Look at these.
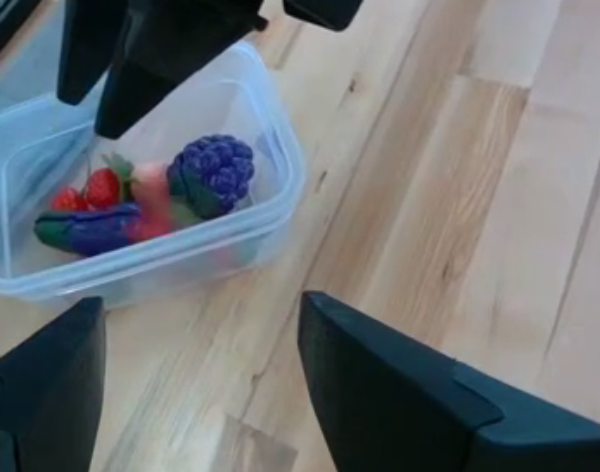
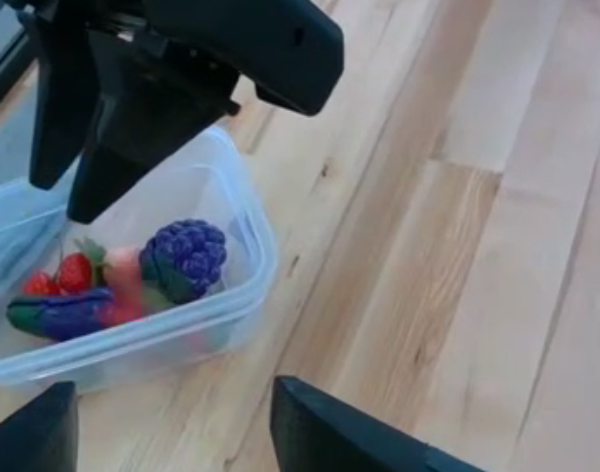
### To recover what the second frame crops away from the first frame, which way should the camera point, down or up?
Down.

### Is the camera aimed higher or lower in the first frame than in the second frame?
Lower.

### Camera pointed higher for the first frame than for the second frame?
No.

